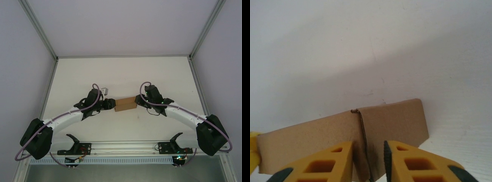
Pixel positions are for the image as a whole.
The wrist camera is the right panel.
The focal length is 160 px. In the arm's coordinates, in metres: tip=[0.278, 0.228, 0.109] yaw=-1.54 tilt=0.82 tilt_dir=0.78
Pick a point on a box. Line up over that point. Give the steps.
Box: at (395, 119)
Where the gripper would land: (372, 149)
Offset right in the picture ≈ -0.001 m
Offset up in the picture ≈ 0.015 m
Picture right, in the arm's axes = (cos(yaw), sin(yaw)) = (cos(-1.54), sin(-1.54)) = (0.031, -1.000)
Picture up, in the arm's axes = (-sin(yaw), cos(yaw)) = (1.000, 0.031)
Move = offset right × picture right + offset up × picture up = -0.001 × (0.031, -1.000) + 0.015 × (1.000, 0.031) = (0.015, 0.001) m
Target = tip + move = (0.278, 0.228) + (0.015, 0.001) = (0.293, 0.229) m
Length of the move = √(0.015² + 0.001²) = 0.015 m
Lined up to begin with (within 0.02 m)? 0.015 < 0.02, so yes
